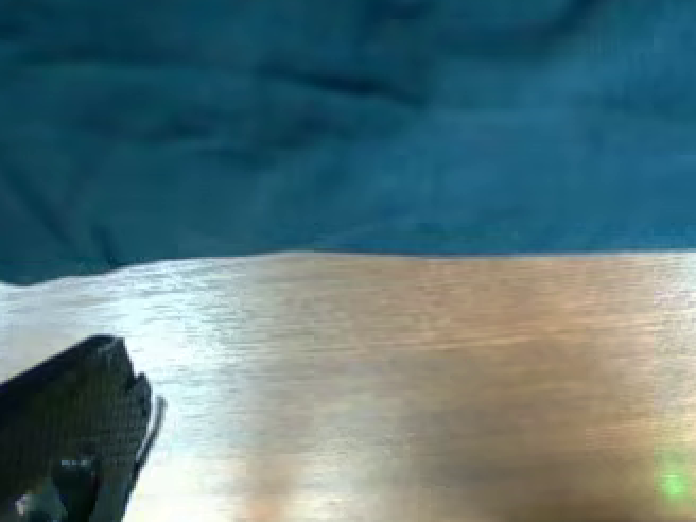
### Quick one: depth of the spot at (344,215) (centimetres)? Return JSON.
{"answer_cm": 23.1}

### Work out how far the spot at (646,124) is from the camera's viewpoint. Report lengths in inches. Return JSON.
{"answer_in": 7.5}

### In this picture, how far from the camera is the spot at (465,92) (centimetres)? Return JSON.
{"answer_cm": 19.7}

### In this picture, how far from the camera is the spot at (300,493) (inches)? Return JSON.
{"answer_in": 12.6}

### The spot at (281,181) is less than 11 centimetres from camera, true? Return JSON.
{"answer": false}

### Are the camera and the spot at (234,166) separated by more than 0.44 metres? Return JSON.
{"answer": false}

